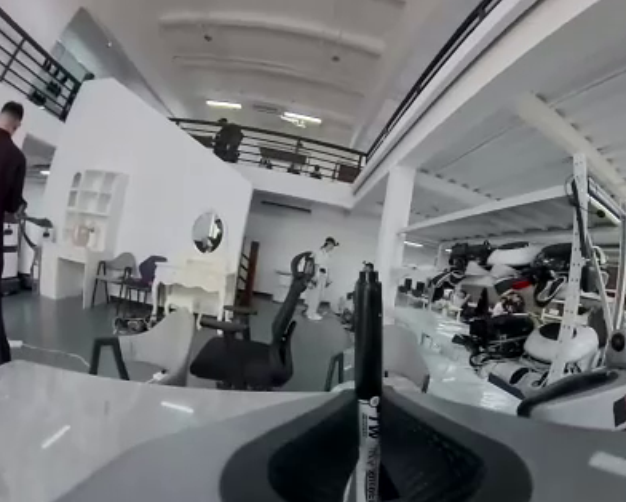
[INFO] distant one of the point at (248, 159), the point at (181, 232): point at (248, 159)
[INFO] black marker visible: Yes.
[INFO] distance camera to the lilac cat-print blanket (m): Lilac cat-print blanket not found.
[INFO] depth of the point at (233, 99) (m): 7.57
